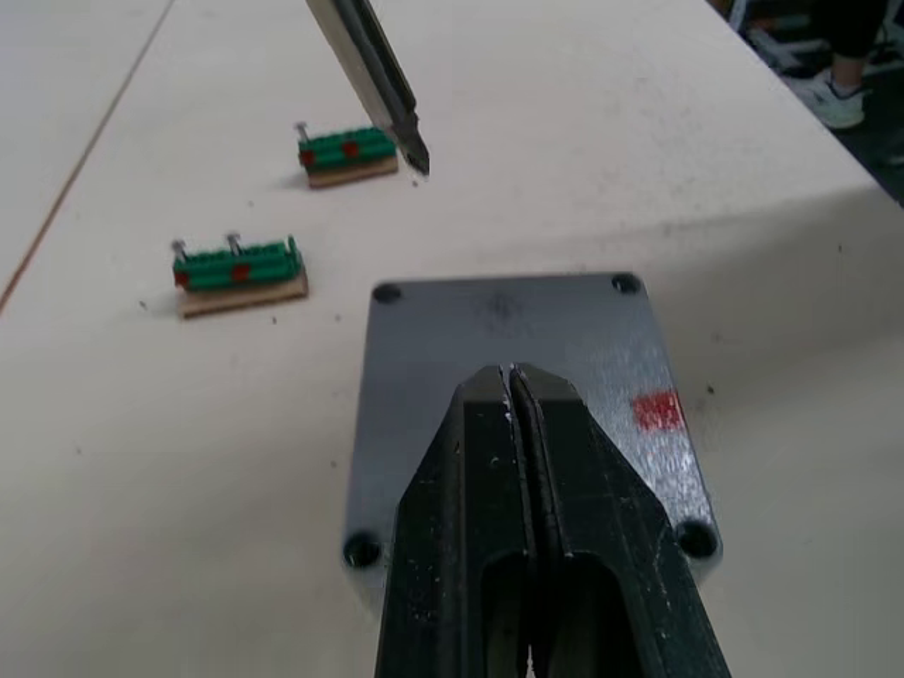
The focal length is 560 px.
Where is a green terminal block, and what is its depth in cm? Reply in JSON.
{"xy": [274, 262], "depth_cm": 21.8}
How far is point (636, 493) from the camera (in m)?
0.065
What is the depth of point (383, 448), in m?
0.118
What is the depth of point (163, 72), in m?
0.358
